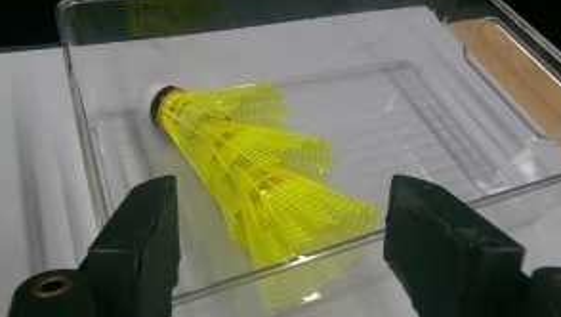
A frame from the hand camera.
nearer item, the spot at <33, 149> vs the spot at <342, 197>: The spot at <342, 197>.
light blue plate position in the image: No light blue plate in this image.
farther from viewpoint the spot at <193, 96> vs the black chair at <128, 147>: Not in the image.
